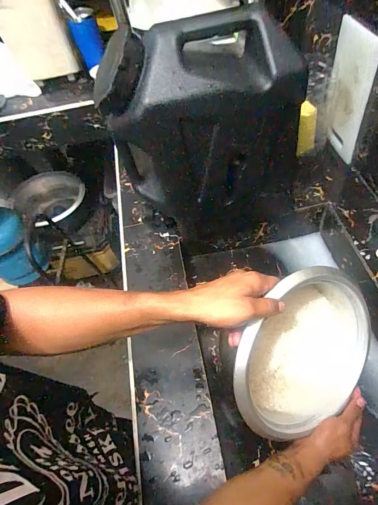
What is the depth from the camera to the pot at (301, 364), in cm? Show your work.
Edge pixels: (303, 269), (303, 437)
Real size parallel to the image plane: about 27.0 cm
Size in the image = 437 - 269 = 168 px
Focal length: about 310 px
Depth = focal length * real size / size in the image = 310 * 27.0 / 168 = 49.8 cm
